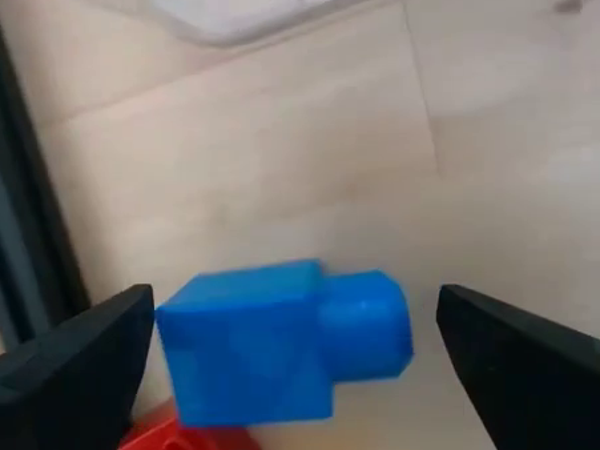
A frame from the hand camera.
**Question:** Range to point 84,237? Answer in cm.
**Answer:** 13

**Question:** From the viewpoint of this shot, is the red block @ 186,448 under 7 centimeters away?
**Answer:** No

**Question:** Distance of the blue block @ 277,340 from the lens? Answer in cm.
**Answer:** 9

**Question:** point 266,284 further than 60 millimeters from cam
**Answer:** Yes

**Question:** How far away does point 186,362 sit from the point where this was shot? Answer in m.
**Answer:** 0.10

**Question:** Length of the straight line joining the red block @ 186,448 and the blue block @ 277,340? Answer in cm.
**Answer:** 5

